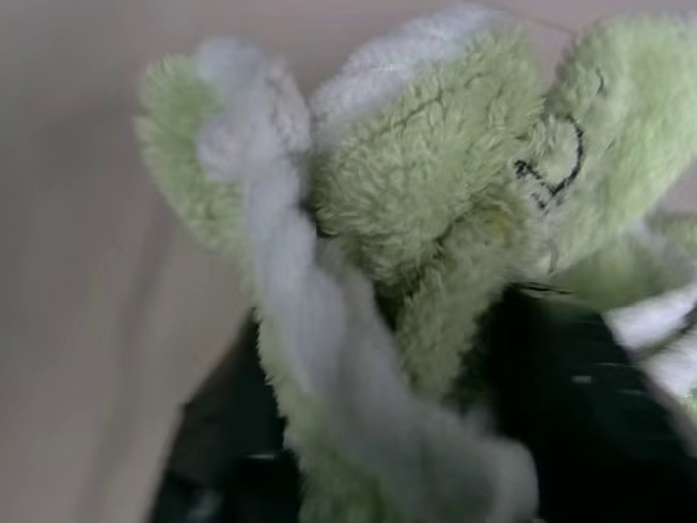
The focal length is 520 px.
Point 386,68 is how far from point 302,144? (Unit: inches) Leave out the unit. 0.7
Distance between point 610,261 and point 499,197 please
(Unit: inches) Leave out the unit. 1.2
How far apart are point 601,212 and the pale green fluffy cloth @ 463,229 in real space, point to point? (Unit: inches) Leave out the unit. 1.2
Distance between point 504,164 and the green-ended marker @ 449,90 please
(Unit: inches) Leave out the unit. Not found
